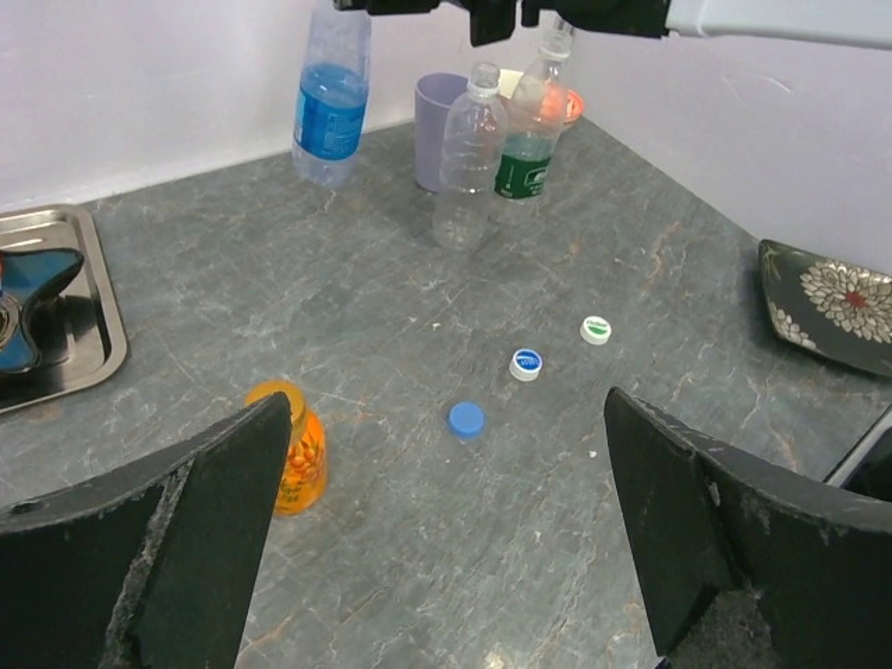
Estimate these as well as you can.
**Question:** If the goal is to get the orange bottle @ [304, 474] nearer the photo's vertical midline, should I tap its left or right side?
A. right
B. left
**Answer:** B

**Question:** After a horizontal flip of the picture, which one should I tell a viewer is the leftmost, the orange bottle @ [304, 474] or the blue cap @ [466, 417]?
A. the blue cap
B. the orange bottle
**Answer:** A

